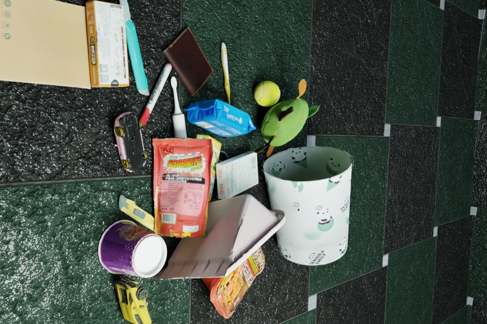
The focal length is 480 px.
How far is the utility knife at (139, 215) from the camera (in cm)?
100.2
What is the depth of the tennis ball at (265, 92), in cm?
120.6
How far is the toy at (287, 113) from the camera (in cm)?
121.9
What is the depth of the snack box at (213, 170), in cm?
107.3
